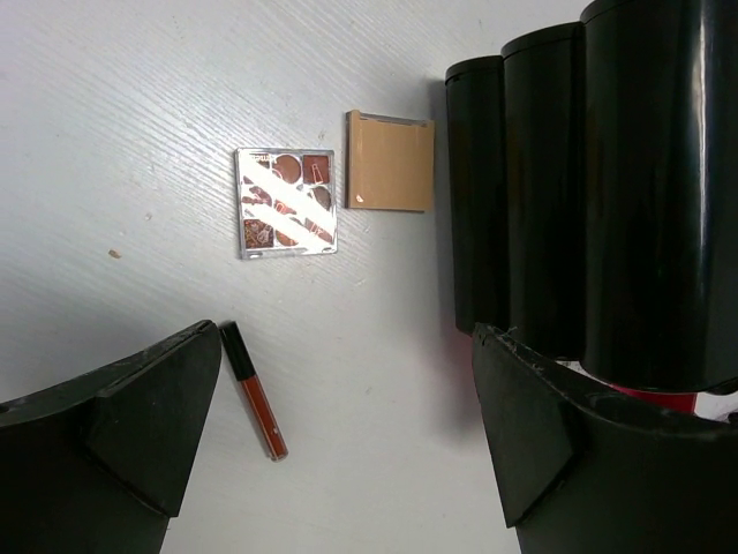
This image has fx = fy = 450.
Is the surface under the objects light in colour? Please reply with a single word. Yes
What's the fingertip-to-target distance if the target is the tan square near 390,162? The tan square near 390,162 sits 20.7 cm from the gripper's fingertips.
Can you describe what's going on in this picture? A few cosmetic-looking items lie on a pale, lightly streaked surface, including a palette, a tan square and a slim tube. Glossy black cylindrical shapes fill the right side, and two dark gripper fingers reach in from the bottom corners.
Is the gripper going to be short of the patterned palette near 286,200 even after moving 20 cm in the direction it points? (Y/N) N.
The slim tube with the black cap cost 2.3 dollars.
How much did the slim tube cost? 2.3 dollars
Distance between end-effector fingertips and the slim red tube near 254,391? Distance from the fingertips to the slim red tube near 254,391: 17.6 cm.
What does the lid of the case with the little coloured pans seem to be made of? It seems to be made of clear, shiny plastic.
